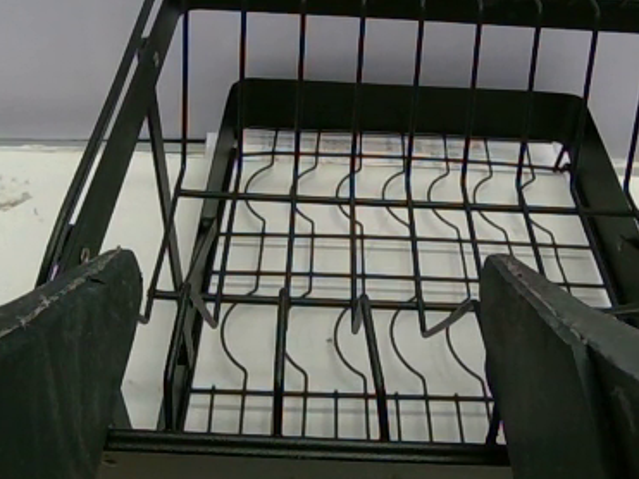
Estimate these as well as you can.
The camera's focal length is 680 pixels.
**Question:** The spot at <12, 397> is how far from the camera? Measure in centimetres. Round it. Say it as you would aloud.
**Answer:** Ten centimetres

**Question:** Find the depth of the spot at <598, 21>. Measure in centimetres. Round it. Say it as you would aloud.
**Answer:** Twenty-eight centimetres

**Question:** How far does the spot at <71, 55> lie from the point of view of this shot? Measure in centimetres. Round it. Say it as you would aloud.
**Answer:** Fifty-two centimetres

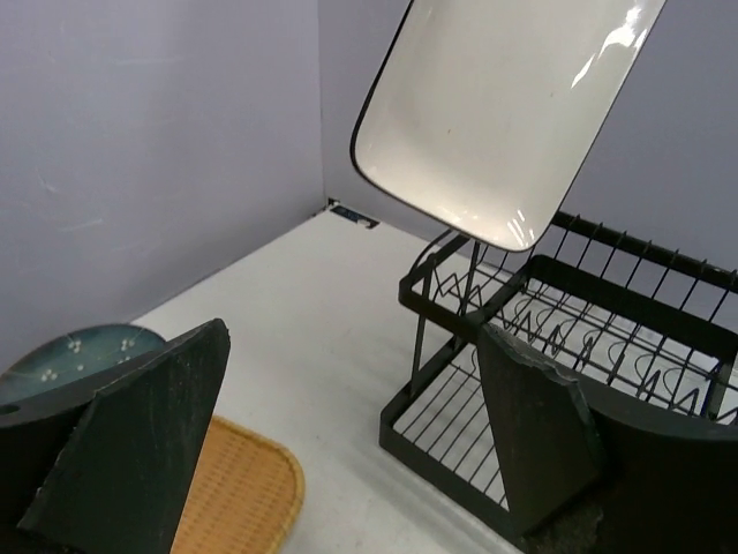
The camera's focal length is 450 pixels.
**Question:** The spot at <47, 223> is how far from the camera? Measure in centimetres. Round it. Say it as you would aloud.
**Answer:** Fifty-seven centimetres

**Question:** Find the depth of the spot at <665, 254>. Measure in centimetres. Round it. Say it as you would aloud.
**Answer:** Forty-one centimetres

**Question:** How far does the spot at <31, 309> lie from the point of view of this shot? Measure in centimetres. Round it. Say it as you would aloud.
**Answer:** Sixty centimetres

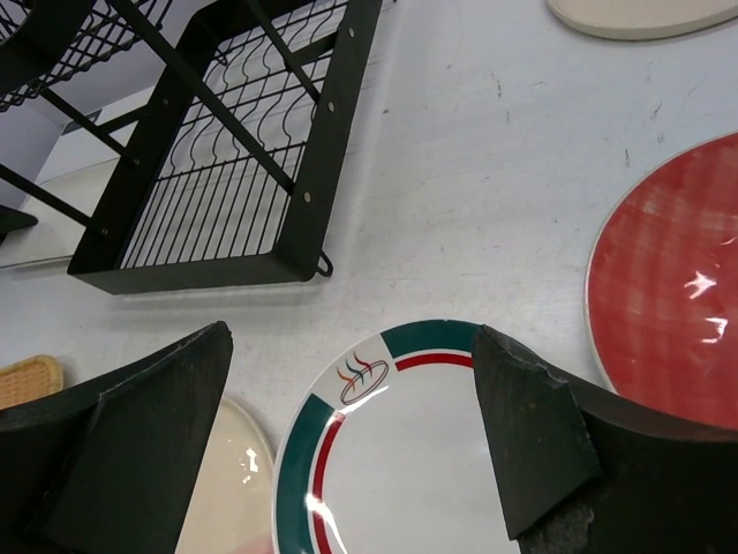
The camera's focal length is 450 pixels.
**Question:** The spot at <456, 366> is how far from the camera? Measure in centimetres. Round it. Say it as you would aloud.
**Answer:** Twenty-nine centimetres

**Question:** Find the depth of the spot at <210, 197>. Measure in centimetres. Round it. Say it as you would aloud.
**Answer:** Fifty-one centimetres

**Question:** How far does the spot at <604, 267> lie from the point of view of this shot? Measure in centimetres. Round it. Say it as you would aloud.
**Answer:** Twenty-six centimetres

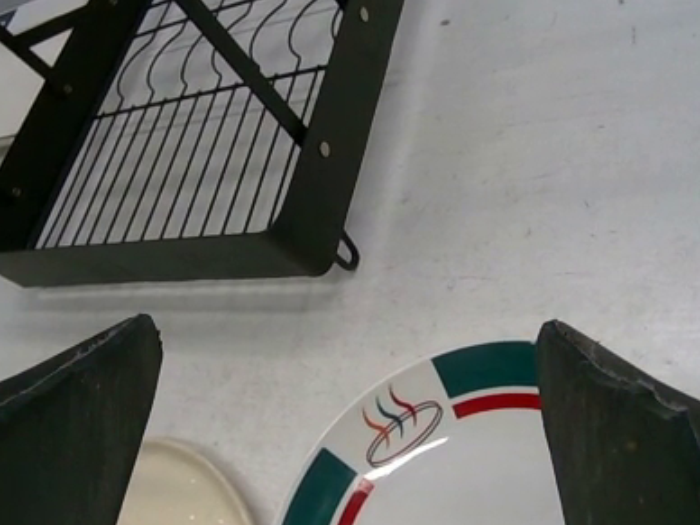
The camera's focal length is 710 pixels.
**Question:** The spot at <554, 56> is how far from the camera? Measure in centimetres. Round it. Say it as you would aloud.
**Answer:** Forty centimetres

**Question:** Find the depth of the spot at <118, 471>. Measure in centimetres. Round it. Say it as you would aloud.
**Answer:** Thirteen centimetres

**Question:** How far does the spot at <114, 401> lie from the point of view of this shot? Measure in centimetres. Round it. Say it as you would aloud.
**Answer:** Thirteen centimetres

